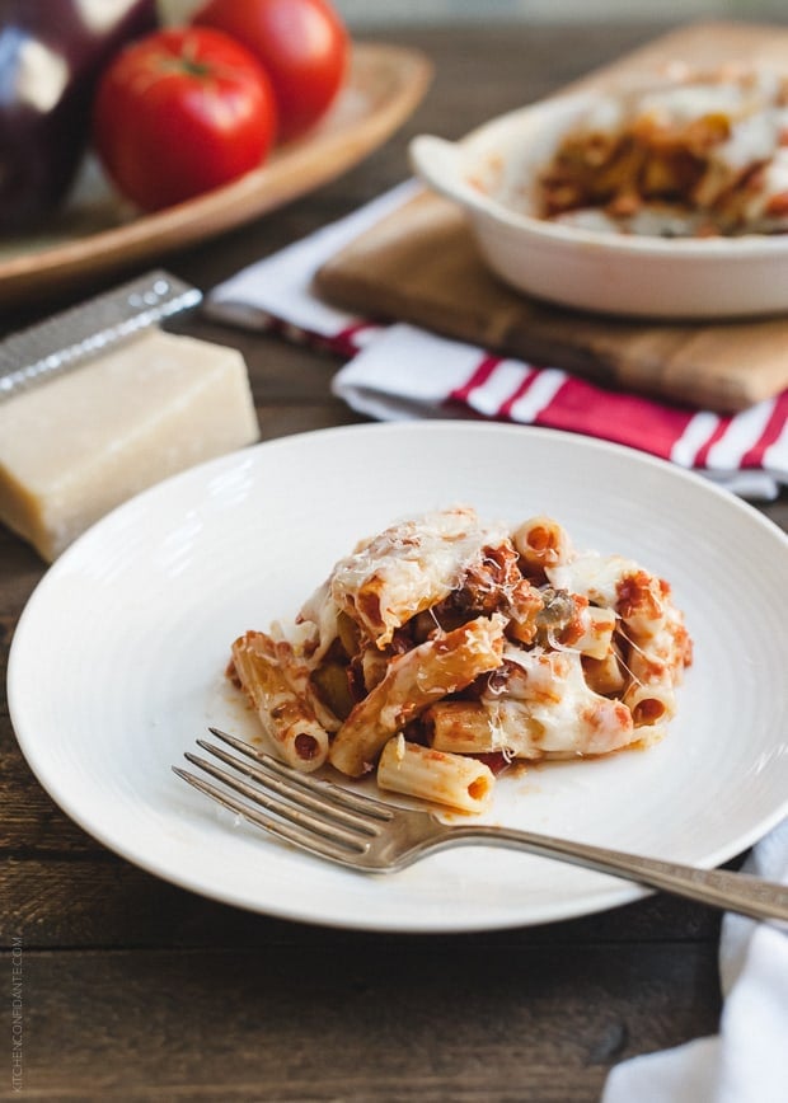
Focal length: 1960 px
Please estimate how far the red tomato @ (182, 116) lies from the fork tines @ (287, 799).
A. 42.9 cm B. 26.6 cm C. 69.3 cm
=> A
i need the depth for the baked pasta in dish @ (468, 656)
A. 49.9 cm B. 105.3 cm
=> A
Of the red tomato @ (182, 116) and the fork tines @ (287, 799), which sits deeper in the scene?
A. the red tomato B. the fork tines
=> A
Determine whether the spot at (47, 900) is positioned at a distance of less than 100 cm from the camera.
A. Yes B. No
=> A
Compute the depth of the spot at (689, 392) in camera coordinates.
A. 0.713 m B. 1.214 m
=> A
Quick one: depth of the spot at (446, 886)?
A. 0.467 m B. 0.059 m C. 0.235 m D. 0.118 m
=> A
